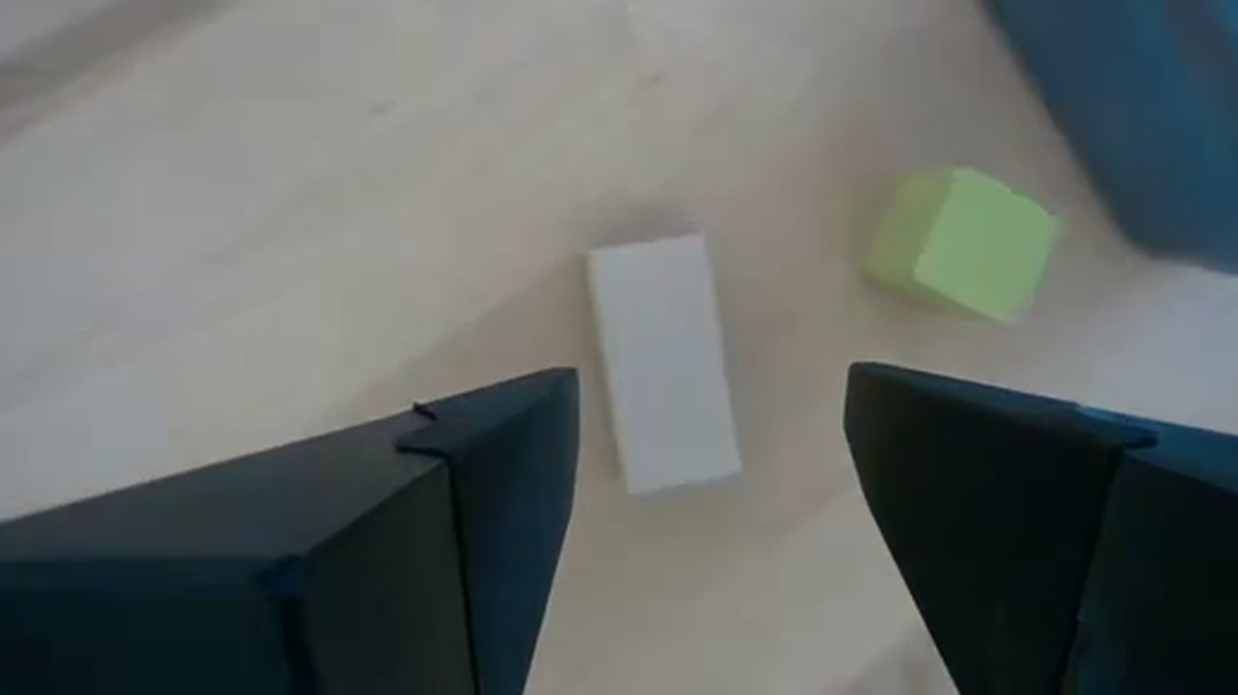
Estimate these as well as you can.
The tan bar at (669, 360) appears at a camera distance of 19.2cm.
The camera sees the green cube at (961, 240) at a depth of 18.5cm.
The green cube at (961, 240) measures 3.9cm across.
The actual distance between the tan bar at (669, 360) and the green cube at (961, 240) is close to 7.6cm.
